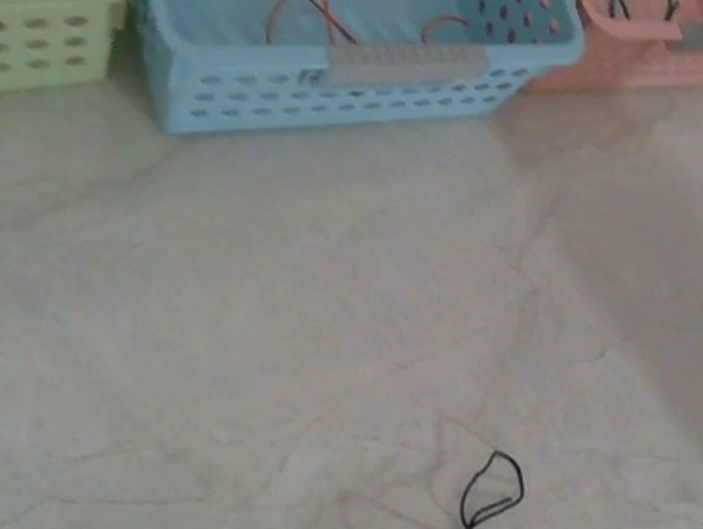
For pixel 502,124 and pixel 360,396, whose distance to the camera is larger? pixel 502,124
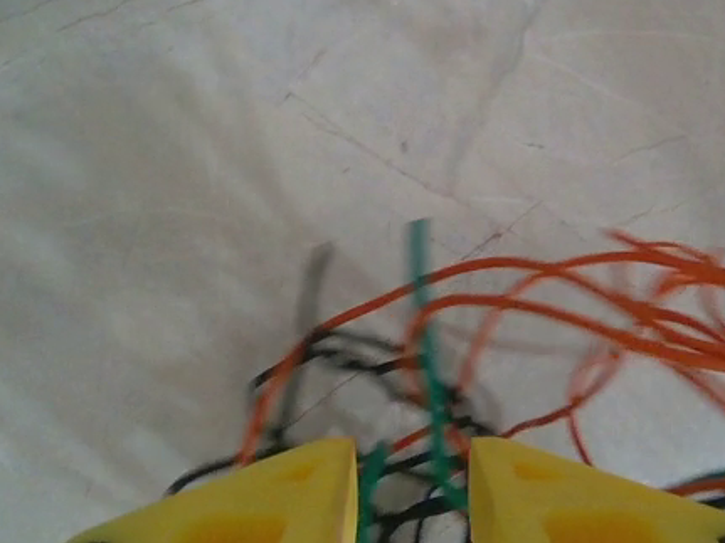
For pixel 527,478 and pixel 318,363, whose distance to the camera is larger? pixel 318,363
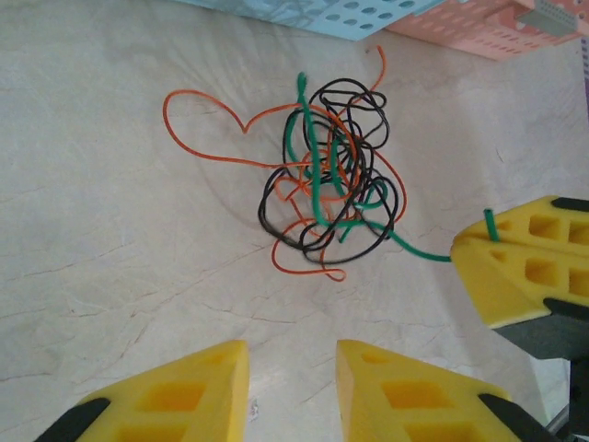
For pixel 490,354 and pixel 214,376, whose distance to the camera is larger? pixel 490,354
